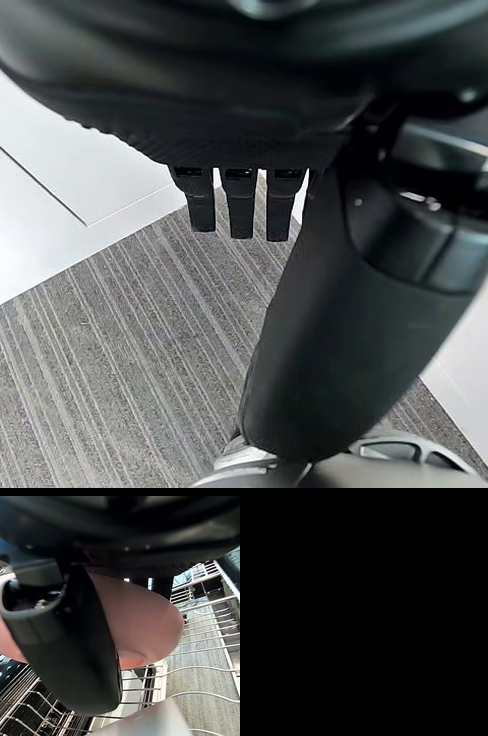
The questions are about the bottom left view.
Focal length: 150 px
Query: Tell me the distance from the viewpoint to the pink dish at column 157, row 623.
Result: 8.5 cm
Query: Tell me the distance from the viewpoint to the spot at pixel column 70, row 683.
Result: 6.4 cm
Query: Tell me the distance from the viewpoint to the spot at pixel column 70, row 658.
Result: 5.6 cm
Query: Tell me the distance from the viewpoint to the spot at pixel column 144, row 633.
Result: 8.6 cm
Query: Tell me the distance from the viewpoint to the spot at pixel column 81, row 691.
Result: 6.7 cm
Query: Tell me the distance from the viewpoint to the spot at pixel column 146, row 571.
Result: 7.1 cm
